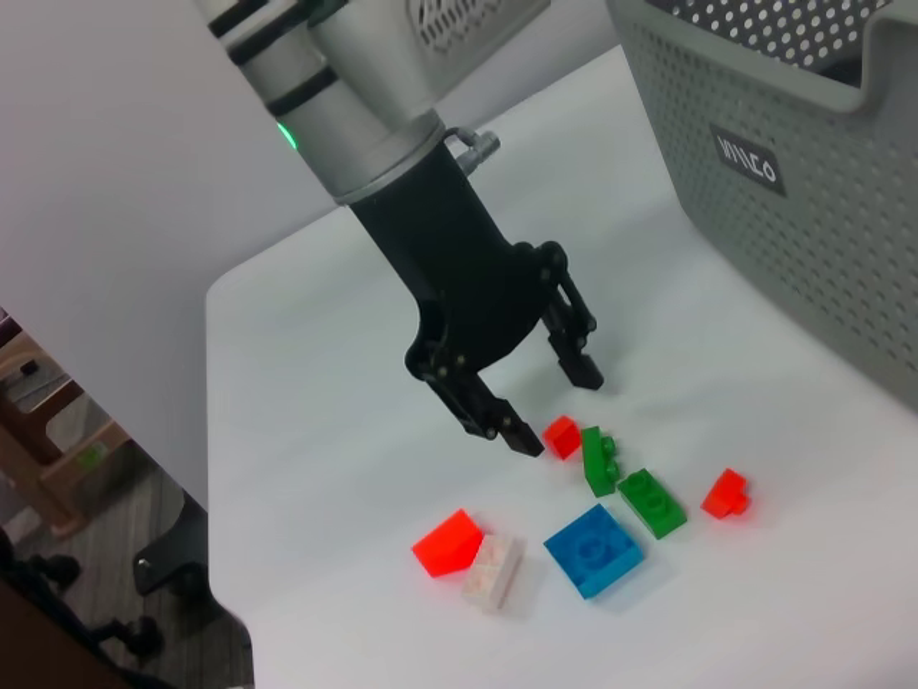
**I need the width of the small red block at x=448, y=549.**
~3.1 cm

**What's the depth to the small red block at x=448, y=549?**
~40.9 cm

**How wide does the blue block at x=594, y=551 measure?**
~3.0 cm

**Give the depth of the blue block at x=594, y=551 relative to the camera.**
~37.7 cm

